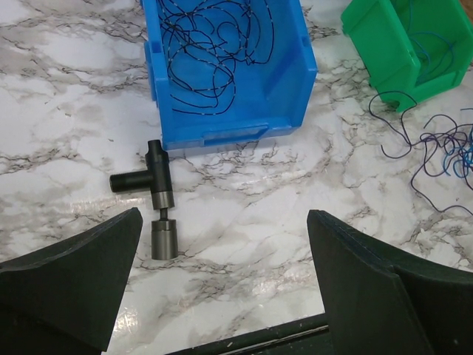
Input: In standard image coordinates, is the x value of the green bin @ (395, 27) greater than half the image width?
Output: Yes
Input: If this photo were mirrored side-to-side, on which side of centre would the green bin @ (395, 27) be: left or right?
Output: Left
